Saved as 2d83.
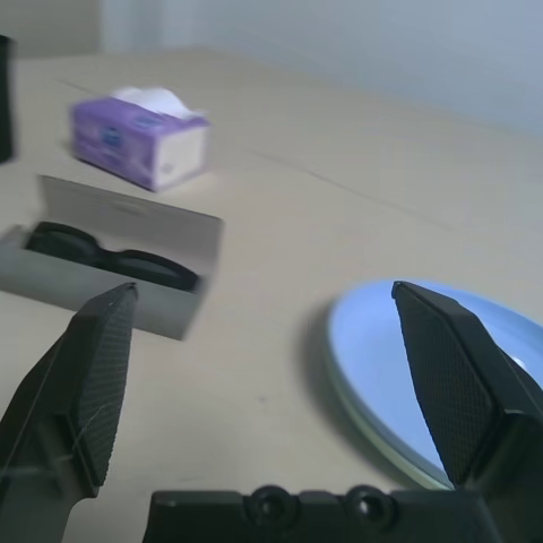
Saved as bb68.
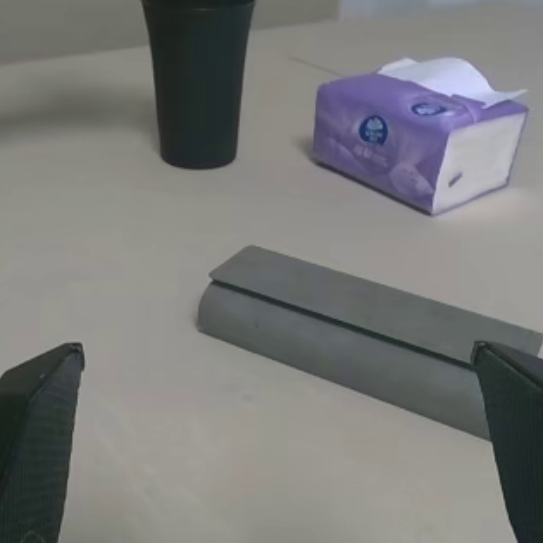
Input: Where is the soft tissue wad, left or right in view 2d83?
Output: Left.
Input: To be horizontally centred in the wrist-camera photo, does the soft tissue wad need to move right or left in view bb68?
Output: Left.
